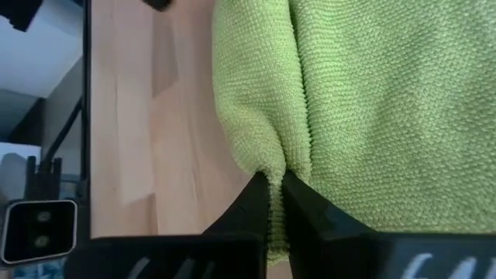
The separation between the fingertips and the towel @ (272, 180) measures 13 mm.
